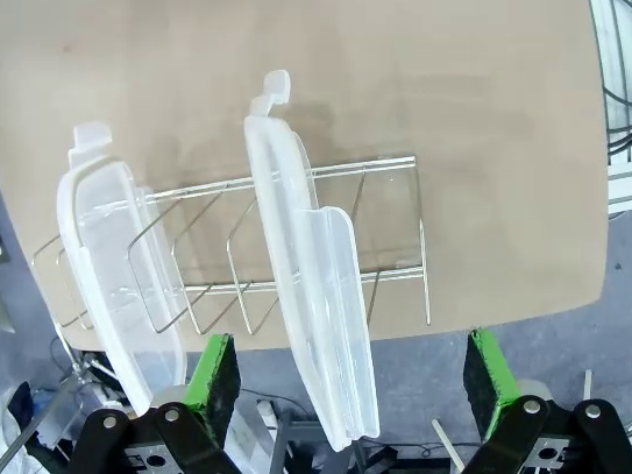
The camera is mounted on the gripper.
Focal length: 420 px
- how far away is the point at [407, 422] from the camera in this shot
- 159.3 centimetres
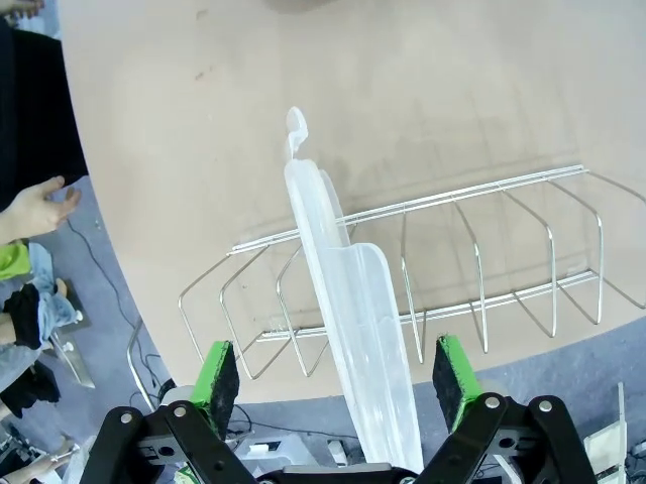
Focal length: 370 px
- how far away is the spare lid at [348, 323] from the camera in this shot
- 13.0 centimetres
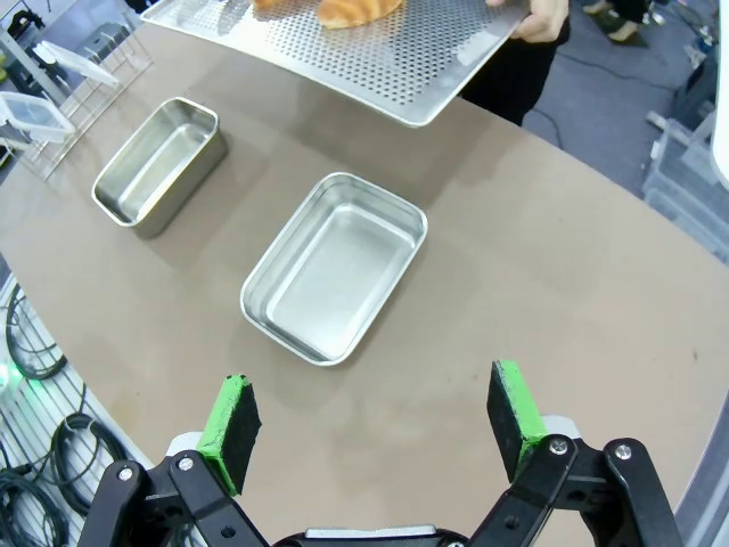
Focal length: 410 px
- how far away is the point at [467, 438] from the camera in this shot
- 38.6 centimetres
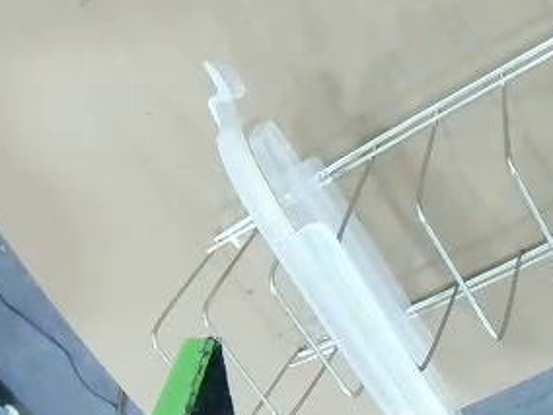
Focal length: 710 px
- how far away is the point at [507, 306] from the camera in this shot
- 36.8 centimetres
